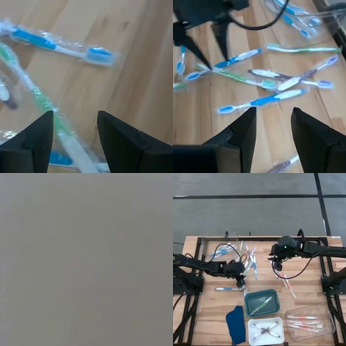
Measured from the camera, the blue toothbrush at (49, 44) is 17.7 centimeters away.
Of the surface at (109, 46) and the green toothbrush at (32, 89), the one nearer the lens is the green toothbrush at (32, 89).
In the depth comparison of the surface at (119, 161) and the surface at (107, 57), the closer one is the surface at (119, 161).
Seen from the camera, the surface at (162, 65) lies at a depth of 19.4 centimeters.
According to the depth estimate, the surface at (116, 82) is 17.8 centimeters from the camera.
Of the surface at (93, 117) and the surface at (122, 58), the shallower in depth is the surface at (93, 117).
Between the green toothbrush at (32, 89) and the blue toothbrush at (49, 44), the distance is 5.7 centimeters.
